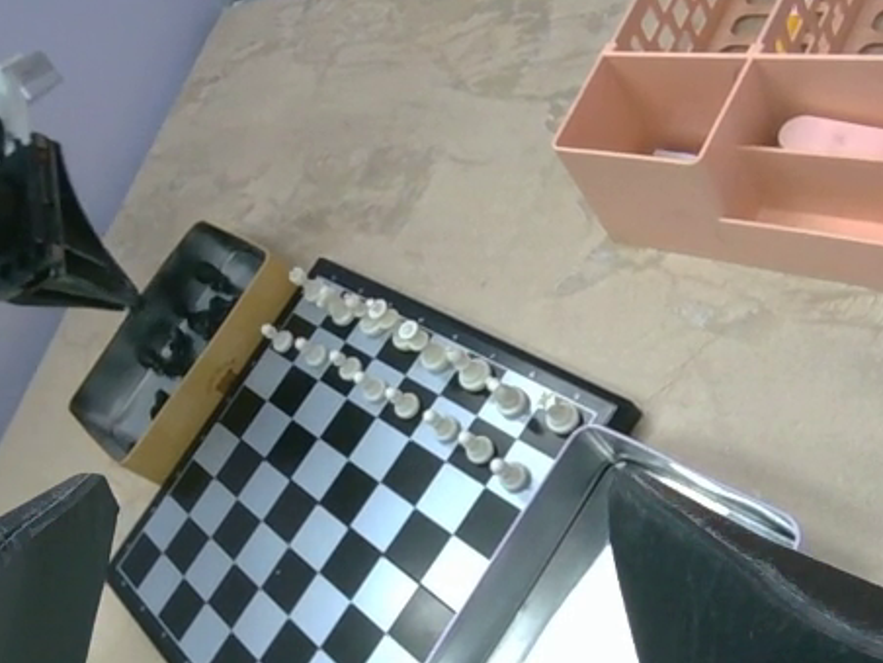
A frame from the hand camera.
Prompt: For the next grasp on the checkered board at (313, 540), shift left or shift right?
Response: Left.

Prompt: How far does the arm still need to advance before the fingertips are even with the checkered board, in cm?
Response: 17.6 cm.

